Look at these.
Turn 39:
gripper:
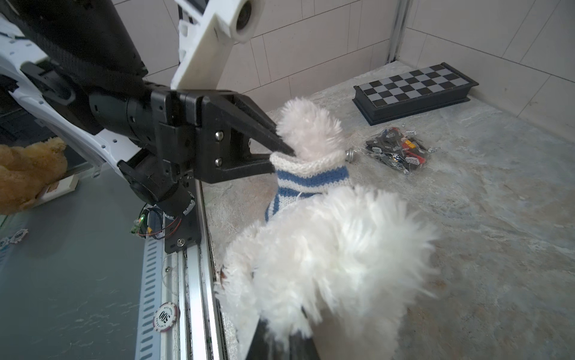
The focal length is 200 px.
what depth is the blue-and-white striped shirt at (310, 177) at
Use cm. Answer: Roughly 15.0 cm from the viewpoint.
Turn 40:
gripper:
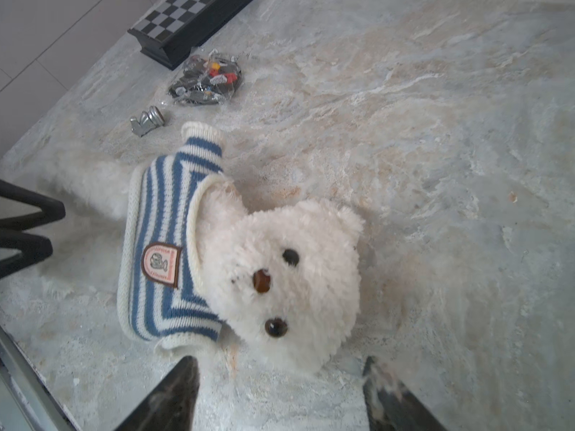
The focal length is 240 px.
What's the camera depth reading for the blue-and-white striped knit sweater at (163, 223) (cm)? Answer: 19.6 cm from the camera.
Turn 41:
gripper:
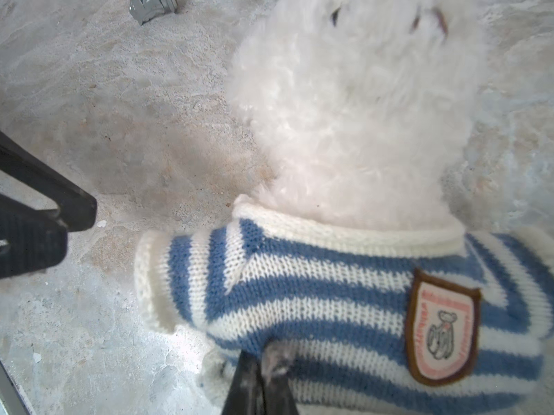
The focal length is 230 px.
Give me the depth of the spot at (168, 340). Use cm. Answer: It's roughly 16.4 cm from the lens.
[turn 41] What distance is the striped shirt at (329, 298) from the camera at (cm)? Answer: Roughly 8.4 cm from the viewpoint.
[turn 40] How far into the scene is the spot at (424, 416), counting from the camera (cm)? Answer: Around 6.0 cm.
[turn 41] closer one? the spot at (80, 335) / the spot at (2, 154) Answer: Going with the spot at (2, 154).
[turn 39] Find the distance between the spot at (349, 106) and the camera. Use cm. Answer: Maybe 57.7 cm.
